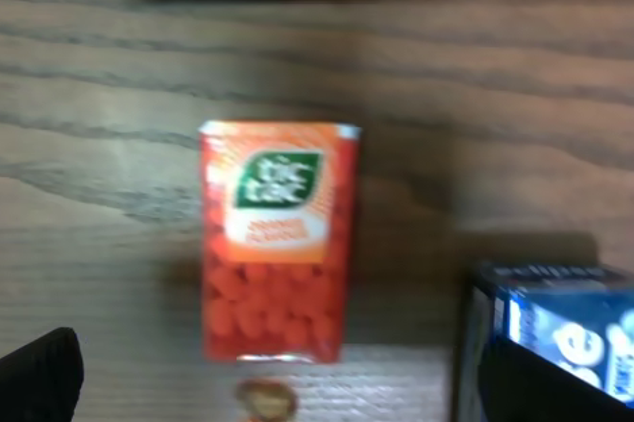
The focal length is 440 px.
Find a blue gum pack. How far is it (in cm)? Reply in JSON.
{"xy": [571, 333], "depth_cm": 10.4}
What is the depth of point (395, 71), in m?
0.119
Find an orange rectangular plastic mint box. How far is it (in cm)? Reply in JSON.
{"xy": [277, 240], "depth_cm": 11.0}
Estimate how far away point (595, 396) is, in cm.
6.4
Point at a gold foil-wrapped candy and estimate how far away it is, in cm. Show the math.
Position in the image: (269, 407)
Opposite edges: (248, 413), (296, 406)
Apparent span = √((296 − 248)² + (413 − 406)²) = 49 px
Real span ≈ 1.5 cm
Distance from the camera = focal length × real span ÷ apparent span = 440 × 1.5 ÷ 49 = 13.5 cm
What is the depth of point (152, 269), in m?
0.127
